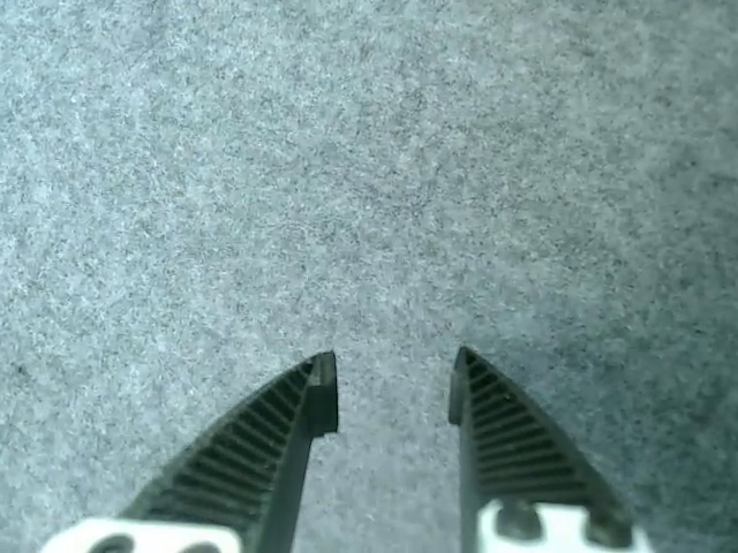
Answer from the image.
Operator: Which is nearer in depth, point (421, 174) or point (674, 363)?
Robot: Point (674, 363) is in front.
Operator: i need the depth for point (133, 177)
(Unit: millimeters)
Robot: Close to 226 millimetres.
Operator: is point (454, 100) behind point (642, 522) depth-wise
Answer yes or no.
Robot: yes
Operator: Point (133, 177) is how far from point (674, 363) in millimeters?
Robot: 222 millimetres or so.
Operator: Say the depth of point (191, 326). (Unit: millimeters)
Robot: Approximately 210 millimetres.
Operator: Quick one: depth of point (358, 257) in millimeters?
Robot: It's 201 millimetres away.
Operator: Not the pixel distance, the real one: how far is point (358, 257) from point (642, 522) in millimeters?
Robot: Just about 132 millimetres.
